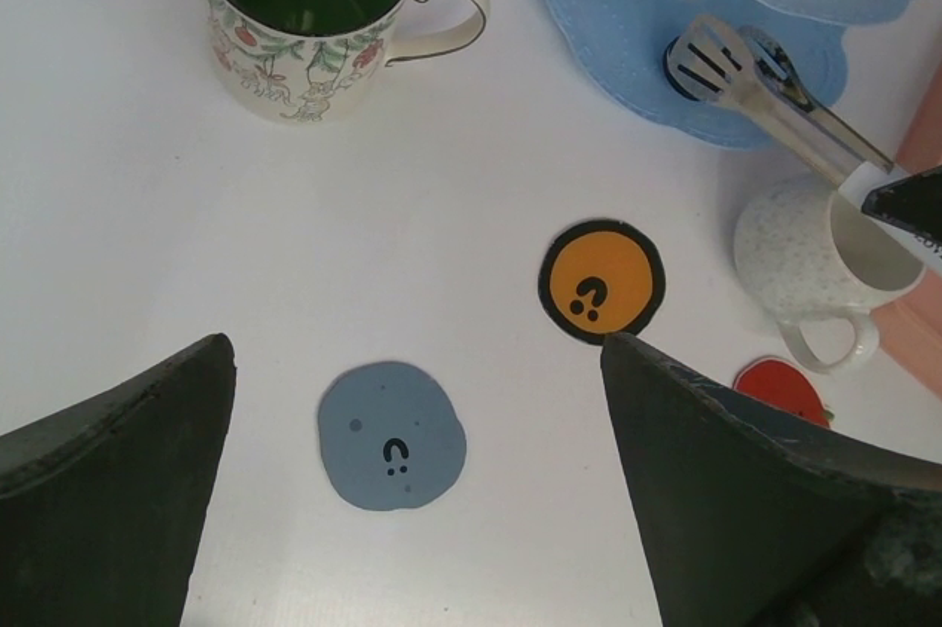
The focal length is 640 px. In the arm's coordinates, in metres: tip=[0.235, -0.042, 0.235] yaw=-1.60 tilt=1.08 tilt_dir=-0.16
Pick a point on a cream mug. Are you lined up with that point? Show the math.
Cream mug: at (826, 269)
Going straight down, the gripper lands at: (327, 373)
Gap right in the image ~ 0.279 m
Gap up in the image ~ 0.058 m
Image right, in the arm's axes = (cos(yaw), sin(yaw)) = (cos(-1.60), sin(-1.60)) = (-0.029, -1.000)
Image up, in the arm's axes = (-sin(yaw), cos(yaw)) = (1.000, -0.029)
Move = gap right * image right + gap up * image up = 0.279 * (-0.029, -1.000) + 0.058 * (1.000, -0.029) = (0.050, -0.281) m
Target = tip + move = (0.235, -0.042) + (0.050, -0.281) = (0.285, -0.323) m
Length of the move = sqrt(0.050**2 + (-0.281)**2) = 0.285 m
Lined up (within 0.02 m)? 0.285 >= 0.02, so no
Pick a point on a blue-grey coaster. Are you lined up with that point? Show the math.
Blue-grey coaster: at (388, 427)
Going straight down, the gripper lands at: (327, 373)
Gap right in the image ~ 0.036 m
Gap up in the image ~ -0.030 m
Image right, in the arm's axes = (cos(yaw), sin(yaw)) = (cos(-1.60), sin(-1.60)) = (-0.029, -1.000)
Image up, in the arm's axes = (-sin(yaw), cos(yaw)) = (1.000, -0.029)
Move = gap right * image right + gap up * image up = 0.036 * (-0.029, -1.000) + (-0.030) * (1.000, -0.029) = (-0.031, -0.035) m
Target = tip + move = (0.235, -0.042) + (-0.031, -0.035) = (0.204, -0.077) m
Length of the move = sqrt((-0.031)**2 + (-0.035)**2) = 0.047 m
Lined up (within 0.02 m)? 0.047 >= 0.02, so no
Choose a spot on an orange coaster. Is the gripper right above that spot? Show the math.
Orange coaster: at (603, 284)
Going straight down, the gripper lands at: (327, 373)
Gap right in the image ~ 0.177 m
Gap up in the image ~ 0.058 m
Image right, in the arm's axes = (cos(yaw), sin(yaw)) = (cos(-1.60), sin(-1.60)) = (-0.029, -1.000)
Image up, in the arm's axes = (-sin(yaw), cos(yaw)) = (1.000, -0.029)
Move = gap right * image right + gap up * image up = 0.177 * (-0.029, -1.000) + 0.058 * (1.000, -0.029) = (0.053, -0.179) m
Target = tip + move = (0.235, -0.042) + (0.053, -0.179) = (0.288, -0.221) m
Length of the move = sqrt(0.053**2 + (-0.179)**2) = 0.187 m
Lined up (within 0.02 m)? 0.187 >= 0.02, so no
